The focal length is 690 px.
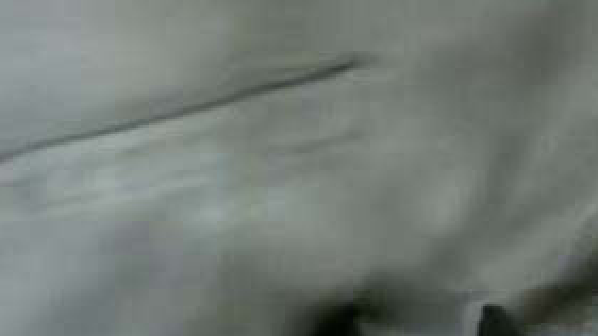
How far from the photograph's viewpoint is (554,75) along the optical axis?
0.095 metres

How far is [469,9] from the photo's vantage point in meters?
0.091

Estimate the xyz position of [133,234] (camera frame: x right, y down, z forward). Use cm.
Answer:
(-2.1, 0.9, 9.9)

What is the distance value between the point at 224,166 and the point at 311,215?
14mm

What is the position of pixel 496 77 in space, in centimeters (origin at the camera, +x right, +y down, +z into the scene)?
(2.8, -1.3, 9.4)

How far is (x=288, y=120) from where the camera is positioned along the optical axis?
0.094 metres

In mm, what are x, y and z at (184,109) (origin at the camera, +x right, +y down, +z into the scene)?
(-14, -8, 92)

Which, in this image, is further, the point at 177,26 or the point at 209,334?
the point at 209,334

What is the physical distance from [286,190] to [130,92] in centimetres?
2.4

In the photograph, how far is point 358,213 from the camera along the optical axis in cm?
10.2

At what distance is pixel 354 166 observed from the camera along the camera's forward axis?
0.098 meters

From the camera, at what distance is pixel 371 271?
0.349 ft

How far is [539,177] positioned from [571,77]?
0.053 ft

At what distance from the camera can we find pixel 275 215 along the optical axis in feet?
0.328

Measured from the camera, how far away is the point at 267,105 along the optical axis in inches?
3.66

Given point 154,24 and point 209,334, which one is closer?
point 154,24

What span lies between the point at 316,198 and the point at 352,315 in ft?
0.056

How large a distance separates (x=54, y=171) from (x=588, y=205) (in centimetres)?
7.7

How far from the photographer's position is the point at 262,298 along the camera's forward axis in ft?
0.348
